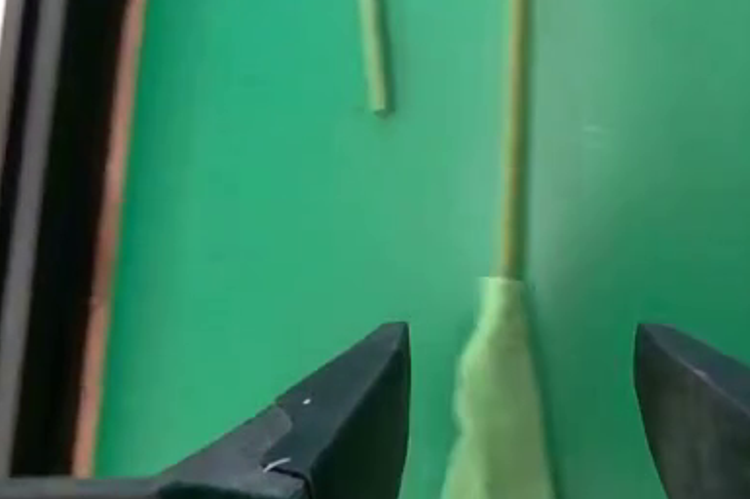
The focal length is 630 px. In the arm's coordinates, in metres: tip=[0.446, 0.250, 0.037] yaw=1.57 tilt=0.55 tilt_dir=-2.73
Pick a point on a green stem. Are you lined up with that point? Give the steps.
Green stem: at (515, 119)
Going straight down, the gripper lands at: (544, 350)
Error right in the picture ≈ -0.005 m
Error up in the picture ≈ 0.052 m
Picture right, in the arm's axes = (cos(yaw), sin(yaw)) = (cos(1.57), sin(1.57)) = (0.001, 1.000)
Picture up, in the arm's axes = (-sin(yaw), cos(yaw)) = (-1.000, 0.001)
Move = error right × picture right + error up × picture up = -0.005 × (0.001, 1.000) + 0.052 × (-1.000, 0.001) = (-0.052, -0.005) m
New position = tip + move = (0.446, 0.250) + (-0.052, -0.005) = (0.394, 0.245) m
Length of the move = √((-0.052)² + (-0.005)²) = 0.052 m
Lined up (within 0.02 m)? 0.052 ≥ 0.02, so no
